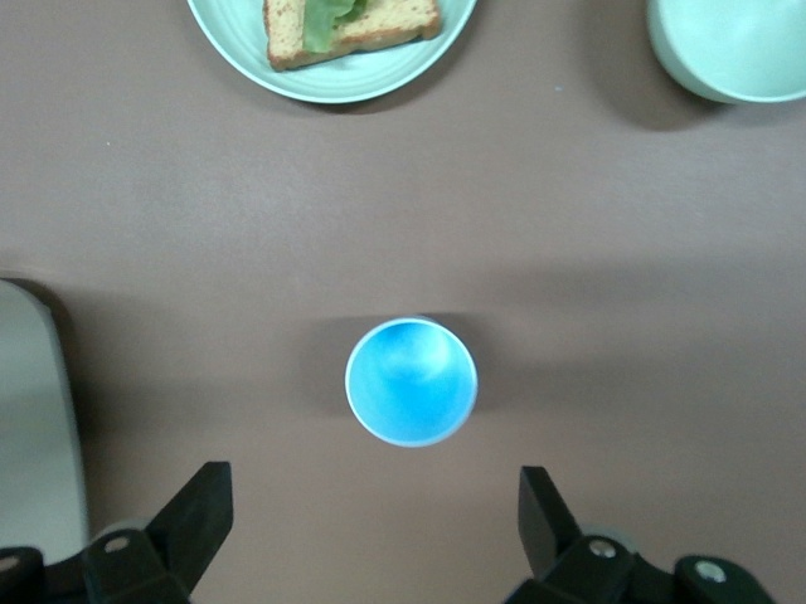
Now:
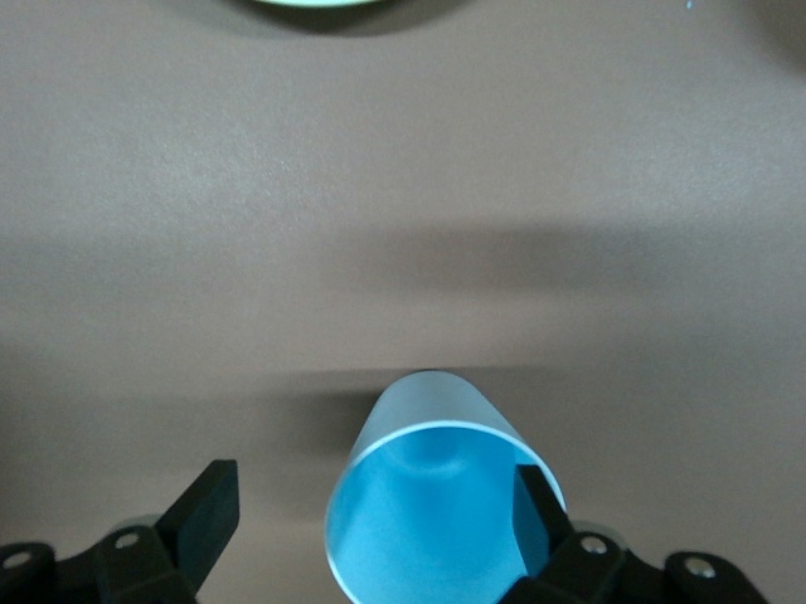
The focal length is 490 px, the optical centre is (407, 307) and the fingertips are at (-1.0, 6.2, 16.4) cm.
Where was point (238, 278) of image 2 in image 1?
[292, 259]
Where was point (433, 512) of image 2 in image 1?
[415, 401]
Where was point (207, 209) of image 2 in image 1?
[273, 217]
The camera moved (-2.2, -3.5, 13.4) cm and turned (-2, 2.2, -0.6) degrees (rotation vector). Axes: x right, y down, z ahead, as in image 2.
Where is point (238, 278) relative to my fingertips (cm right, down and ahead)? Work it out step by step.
Match in image 1: (292, 259)
Lens distortion: small
Without the rotation = (292, 259) rotated by (2, -2.2, 0.6) degrees = (272, 240)
Disparity in y = 240 − 278 = -38 px
Pixels from centre = 240 − 307 = -67 px
Depth = (focal length × move down − pixels from centre × move ahead) ÷ disparity = (490 × (-3.5) − (-67) × 13.4) ÷ (-38) = (-1715 − (-897.8)) ÷ (-38) = -817.2 ÷ (-38) = 21.5 cm
Right of the camera = (x − centre x) × depth ÷ focal length = (238 − 407) × 21.5 ÷ 490 = -7.4 cm
Down from the camera = (y − centre y) × depth ÷ focal length = (278 − 307) × 21.5 ÷ 490 = -1.3 cm
Offset = (right, down, depth) − fingertips = (-7.4, -1.3, 21.5) − (-1.0, 6.2, 16.4) = (-6.4, -7.5, 5.1) cm
Is that point where the fingertips would close? no
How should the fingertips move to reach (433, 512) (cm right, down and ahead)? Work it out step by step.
Match in image 1: (415, 401)
Lens distortion: small
Without the rotation = (415, 401) rotated by (2, -2.2, 0.6) degrees = (395, 383)
Disparity in y = 383 − 512 = -129 px
Pixels from centre = 383 − 307 = 76 px
Depth = (focal length × move down − pixels from centre × move ahead) ÷ disparity = (490 × (-3.5) − 76 × 13.4) ÷ (-129) = (-1715 − 1018.4) ÷ (-129) = -2733.4 ÷ (-129) = 21.2 cm
Right of the camera ≈ 1.2 cm
Down from the camera ≈ 9.0 cm
Offset = (right, down, depth) − fingertips = (1.2, 9.0, 21.2) − (-1.0, 6.2, 16.4) = (2.2, 2.8, 4.8) cm
Is that point where the fingertips would close? no
